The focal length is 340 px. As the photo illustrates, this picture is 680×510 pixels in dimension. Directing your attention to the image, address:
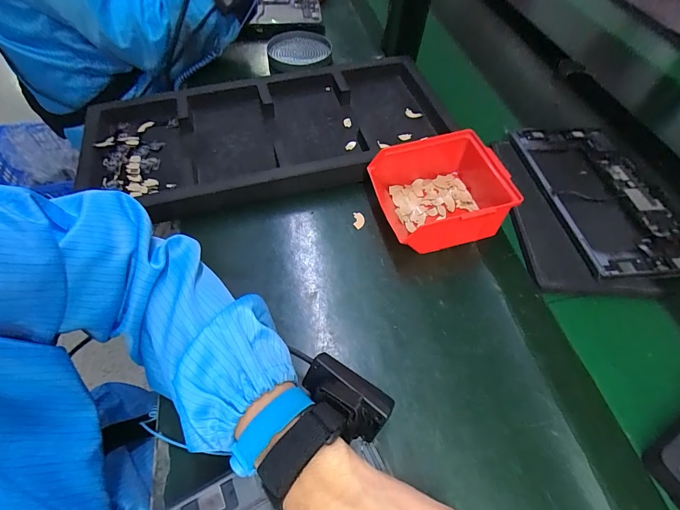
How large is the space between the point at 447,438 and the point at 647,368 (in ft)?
0.701

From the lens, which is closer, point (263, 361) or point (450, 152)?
point (263, 361)

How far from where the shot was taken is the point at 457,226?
350 millimetres

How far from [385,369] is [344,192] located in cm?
23.1

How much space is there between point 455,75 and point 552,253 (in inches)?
17.76

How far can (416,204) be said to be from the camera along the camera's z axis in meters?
0.432

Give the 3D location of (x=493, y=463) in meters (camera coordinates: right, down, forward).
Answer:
(0.128, 0.174, 0.287)

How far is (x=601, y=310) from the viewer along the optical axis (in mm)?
363

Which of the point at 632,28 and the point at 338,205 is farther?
the point at 632,28

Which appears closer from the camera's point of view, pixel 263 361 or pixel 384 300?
pixel 263 361

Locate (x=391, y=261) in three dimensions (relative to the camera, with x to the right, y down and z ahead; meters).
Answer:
(0.060, 0.007, 0.398)

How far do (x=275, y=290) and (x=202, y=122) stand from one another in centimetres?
30.0

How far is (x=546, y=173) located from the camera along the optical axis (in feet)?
1.524

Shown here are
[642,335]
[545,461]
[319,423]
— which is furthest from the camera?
[642,335]

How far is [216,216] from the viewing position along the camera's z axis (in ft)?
1.390

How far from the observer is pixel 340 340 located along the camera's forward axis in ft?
1.120

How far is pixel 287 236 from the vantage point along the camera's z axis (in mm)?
410

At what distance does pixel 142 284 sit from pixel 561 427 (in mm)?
372

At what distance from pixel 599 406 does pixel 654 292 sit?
151 mm

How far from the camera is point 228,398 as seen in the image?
233 millimetres

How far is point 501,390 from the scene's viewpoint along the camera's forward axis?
313 millimetres

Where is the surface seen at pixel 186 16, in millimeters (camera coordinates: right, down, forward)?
(-238, -369, 531)

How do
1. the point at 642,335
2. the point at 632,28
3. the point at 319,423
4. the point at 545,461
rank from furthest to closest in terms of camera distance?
the point at 632,28 → the point at 642,335 → the point at 545,461 → the point at 319,423
